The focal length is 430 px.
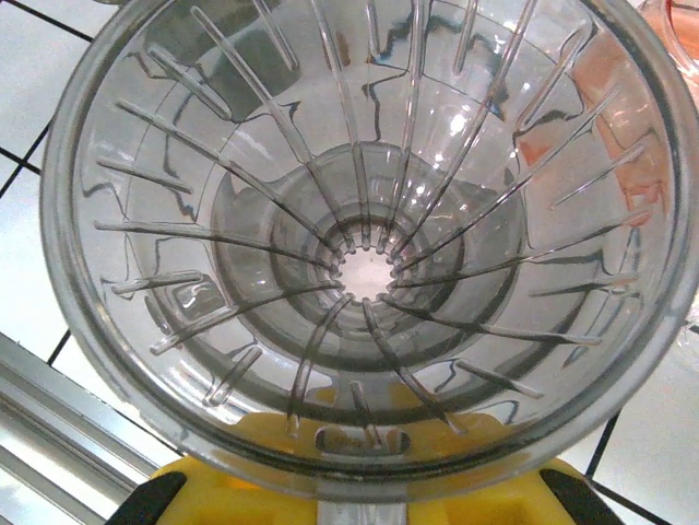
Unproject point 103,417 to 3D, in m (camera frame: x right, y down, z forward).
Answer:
(-0.143, 0.087, 0.248)

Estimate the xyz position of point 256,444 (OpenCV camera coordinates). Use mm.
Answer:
(-15, 29, 70)

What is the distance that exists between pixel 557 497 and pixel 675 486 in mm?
228

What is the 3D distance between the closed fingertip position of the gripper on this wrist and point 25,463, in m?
0.25

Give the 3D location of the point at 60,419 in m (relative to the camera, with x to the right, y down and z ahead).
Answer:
(-0.168, 0.089, 0.249)

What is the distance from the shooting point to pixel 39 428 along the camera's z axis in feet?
0.82

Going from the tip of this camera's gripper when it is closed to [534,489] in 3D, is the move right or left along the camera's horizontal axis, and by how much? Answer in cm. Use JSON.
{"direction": "right", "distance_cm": 2.3}

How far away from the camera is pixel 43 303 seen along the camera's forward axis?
0.885 ft

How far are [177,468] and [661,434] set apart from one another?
254mm

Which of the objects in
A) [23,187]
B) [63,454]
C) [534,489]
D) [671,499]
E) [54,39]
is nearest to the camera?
[534,489]

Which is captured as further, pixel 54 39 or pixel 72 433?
pixel 54 39

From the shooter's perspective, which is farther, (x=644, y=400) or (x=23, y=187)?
(x=23, y=187)

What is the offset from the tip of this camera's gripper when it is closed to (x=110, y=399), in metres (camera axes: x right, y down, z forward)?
(-0.143, 0.044, 0.160)

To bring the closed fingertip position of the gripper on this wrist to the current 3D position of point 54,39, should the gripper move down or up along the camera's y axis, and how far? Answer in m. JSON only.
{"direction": "up", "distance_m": 0.200}

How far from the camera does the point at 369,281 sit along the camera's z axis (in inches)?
8.87

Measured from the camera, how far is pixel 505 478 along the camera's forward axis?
0.198 feet

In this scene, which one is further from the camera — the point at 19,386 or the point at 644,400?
the point at 19,386

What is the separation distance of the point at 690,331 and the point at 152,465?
12.07 inches

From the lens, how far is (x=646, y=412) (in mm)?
227

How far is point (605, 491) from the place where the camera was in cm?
22.1

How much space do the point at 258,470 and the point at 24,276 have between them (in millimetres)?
288

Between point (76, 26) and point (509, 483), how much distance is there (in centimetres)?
39.4

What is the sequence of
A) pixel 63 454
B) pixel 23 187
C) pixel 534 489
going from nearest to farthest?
pixel 534 489 → pixel 63 454 → pixel 23 187

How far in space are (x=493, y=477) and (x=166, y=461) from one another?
231 mm

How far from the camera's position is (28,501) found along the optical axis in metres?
0.24

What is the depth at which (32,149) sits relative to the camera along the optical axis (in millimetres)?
294

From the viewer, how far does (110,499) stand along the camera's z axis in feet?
0.78
